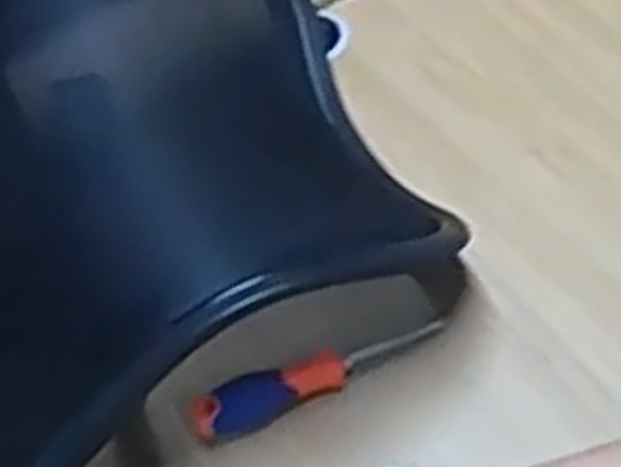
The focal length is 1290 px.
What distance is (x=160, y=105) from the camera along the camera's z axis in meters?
1.063

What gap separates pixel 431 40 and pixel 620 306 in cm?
32.6

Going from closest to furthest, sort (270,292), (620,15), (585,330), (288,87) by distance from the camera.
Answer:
(270,292) → (585,330) → (288,87) → (620,15)

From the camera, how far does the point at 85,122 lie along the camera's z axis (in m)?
1.087

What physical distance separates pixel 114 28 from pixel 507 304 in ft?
1.397

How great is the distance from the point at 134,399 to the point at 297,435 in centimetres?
14.2

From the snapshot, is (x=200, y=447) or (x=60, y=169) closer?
(x=200, y=447)

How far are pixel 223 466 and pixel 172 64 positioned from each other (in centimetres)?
35.9

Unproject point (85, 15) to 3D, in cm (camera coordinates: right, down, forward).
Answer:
(-18.6, -18.1, 110.1)

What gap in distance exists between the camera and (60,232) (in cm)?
102.8

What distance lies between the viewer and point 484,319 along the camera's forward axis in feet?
3.003

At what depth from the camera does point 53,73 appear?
111.7cm

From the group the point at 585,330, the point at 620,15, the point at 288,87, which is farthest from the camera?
the point at 620,15

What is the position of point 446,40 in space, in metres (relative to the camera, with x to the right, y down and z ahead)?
(0.119, -0.169, 1.131)

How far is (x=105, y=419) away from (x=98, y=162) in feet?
0.991

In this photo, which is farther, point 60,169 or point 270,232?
point 60,169

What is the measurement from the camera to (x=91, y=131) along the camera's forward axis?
1079 mm

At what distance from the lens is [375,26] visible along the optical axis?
1149 mm

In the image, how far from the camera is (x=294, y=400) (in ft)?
2.988

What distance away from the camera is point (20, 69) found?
110.6 centimetres

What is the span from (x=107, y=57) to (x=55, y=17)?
58 millimetres

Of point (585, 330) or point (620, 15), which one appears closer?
point (585, 330)

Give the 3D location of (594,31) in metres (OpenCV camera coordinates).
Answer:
(0.248, -0.176, 1.117)
